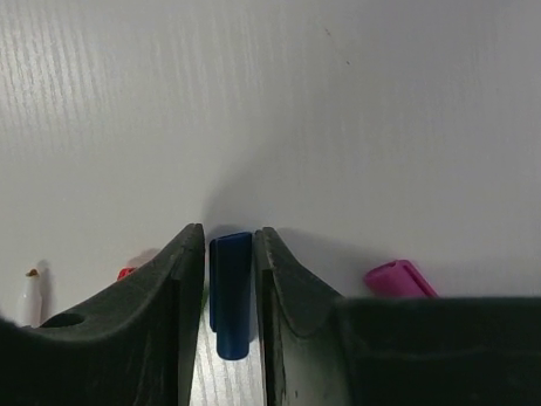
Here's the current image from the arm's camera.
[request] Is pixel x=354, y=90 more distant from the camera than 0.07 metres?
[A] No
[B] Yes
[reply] B
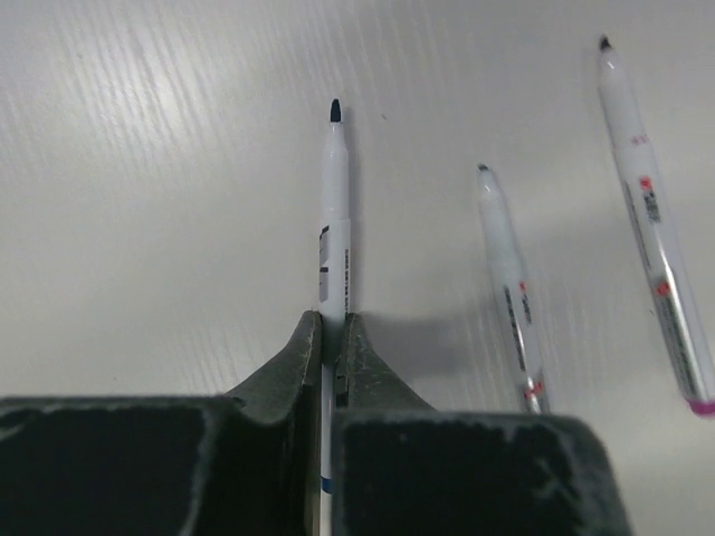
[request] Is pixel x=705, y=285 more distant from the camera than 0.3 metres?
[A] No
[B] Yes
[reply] A
